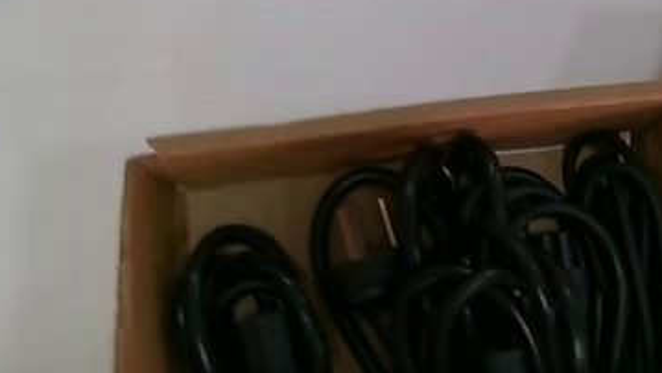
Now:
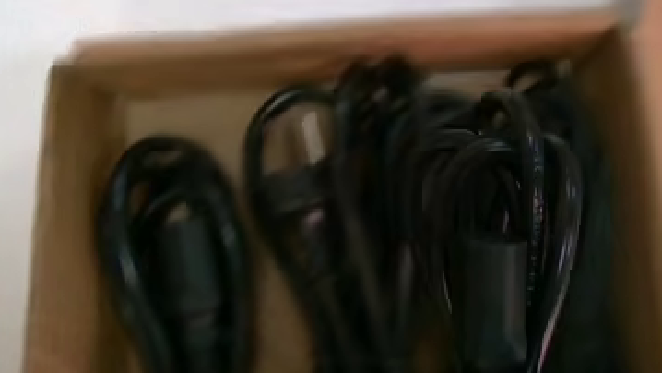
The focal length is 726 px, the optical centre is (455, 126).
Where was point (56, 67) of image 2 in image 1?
[131, 163]
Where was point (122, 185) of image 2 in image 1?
[198, 280]
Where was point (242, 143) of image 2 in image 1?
[309, 228]
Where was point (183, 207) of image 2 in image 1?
[250, 300]
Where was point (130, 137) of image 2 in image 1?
[193, 228]
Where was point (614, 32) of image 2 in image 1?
out of view
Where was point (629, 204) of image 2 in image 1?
out of view
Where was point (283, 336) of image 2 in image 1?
out of view
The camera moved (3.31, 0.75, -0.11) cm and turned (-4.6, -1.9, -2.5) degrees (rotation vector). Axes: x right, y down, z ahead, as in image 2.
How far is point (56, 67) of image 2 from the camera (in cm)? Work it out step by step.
Match in image 1: (131, 163)
Lens distortion: small
With the camera's turn undone = (131, 163) rotated by (4.6, 1.9, 2.5) degrees = (159, 91)
Parallax in x = 159 - 56 = 103 px
Pixels from centre = 159 - 455 = -296 px
Depth = (focal length × move right - pixels from centre × move ahead) / parallax = (726 × 3.31 - (-296) × (-0.11)) / 103 = (2403.06 - 32.56) / 103 = 2370.5 / 103 = 23.0 cm
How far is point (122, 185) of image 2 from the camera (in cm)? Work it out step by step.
Match in image 1: (198, 280)
Lens distortion: small
With the camera's turn undone = (198, 280) rotated by (4.6, 1.9, 2.5) degrees = (223, 208)
Parallax in x = 223 - 122 = 101 px
Pixels from centre = 223 - 455 = -232 px
Depth = (focal length × move right - pixels from centre × move ahead) / parallax = (726 × 3.31 - (-232) × (-0.11)) / 101 = (2403.06 - 25.52) / 101 = 2377.54 / 101 = 23.5 cm
